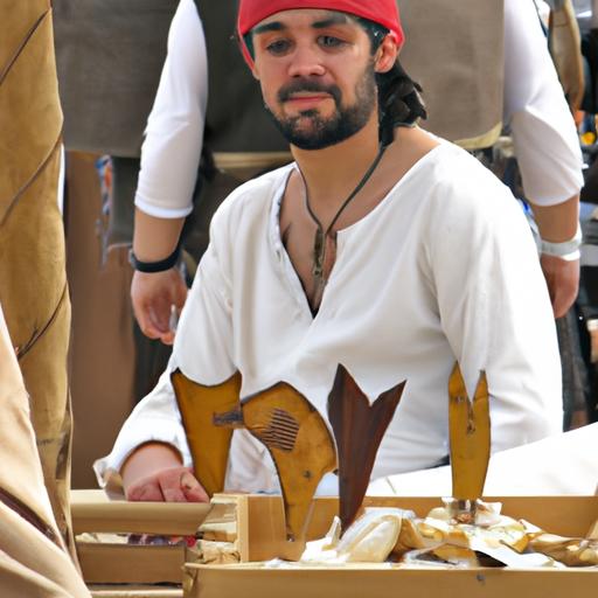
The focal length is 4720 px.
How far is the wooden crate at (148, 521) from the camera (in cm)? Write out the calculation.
Endpoints: (71, 510), (209, 510)
True size ≈ 13.2 cm
Size in the image = 209 - 71 = 138 px
Depth = focal length * true size / size in the image = 4720 * 13.2 / 138 = 451.5 cm
